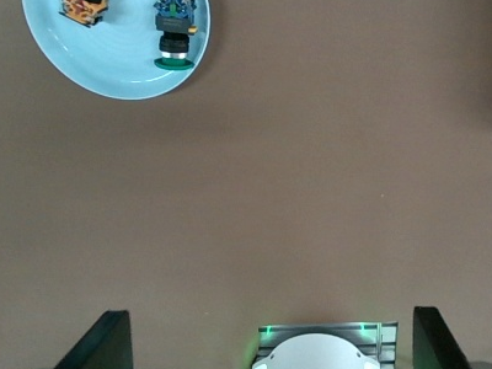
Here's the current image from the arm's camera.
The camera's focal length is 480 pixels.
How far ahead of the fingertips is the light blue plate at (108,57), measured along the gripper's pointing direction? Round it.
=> 0.35 m.
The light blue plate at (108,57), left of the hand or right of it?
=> Left.
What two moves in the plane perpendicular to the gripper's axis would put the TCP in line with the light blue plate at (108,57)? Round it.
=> Left by 0.20 m, then up by 0.12 m.
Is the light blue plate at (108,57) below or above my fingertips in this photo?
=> Above.
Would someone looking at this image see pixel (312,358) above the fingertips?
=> No.
